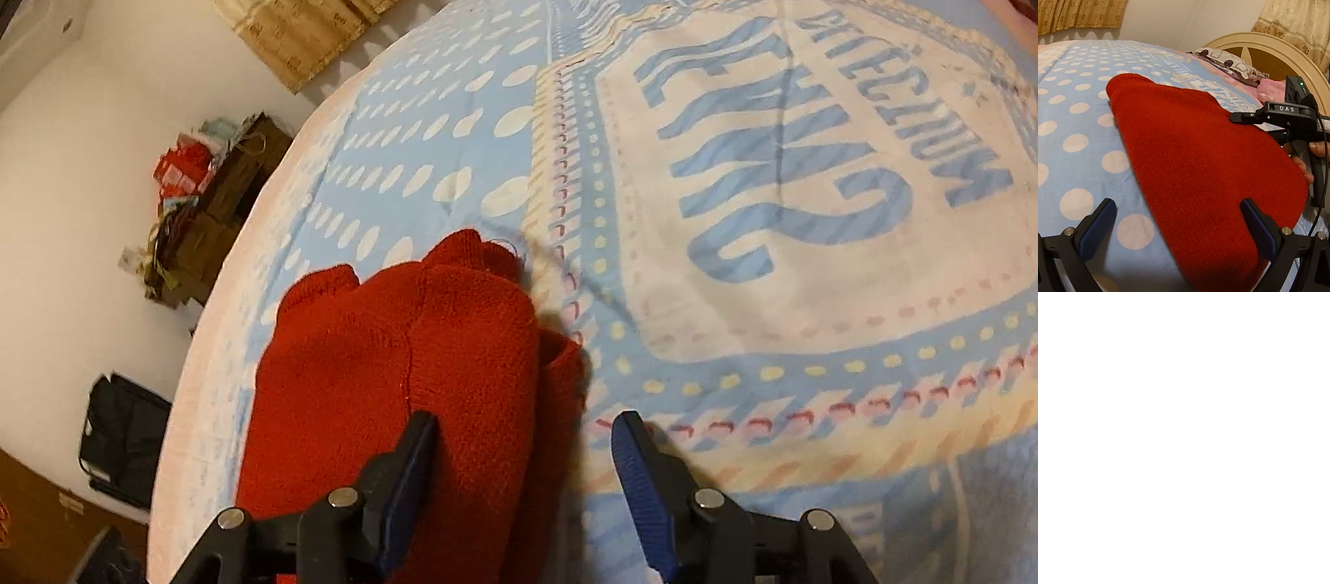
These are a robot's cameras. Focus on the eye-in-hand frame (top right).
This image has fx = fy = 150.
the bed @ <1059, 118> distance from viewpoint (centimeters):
13.9
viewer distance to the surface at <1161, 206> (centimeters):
10.5
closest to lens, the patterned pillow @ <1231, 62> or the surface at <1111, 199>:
surface at <1111, 199>
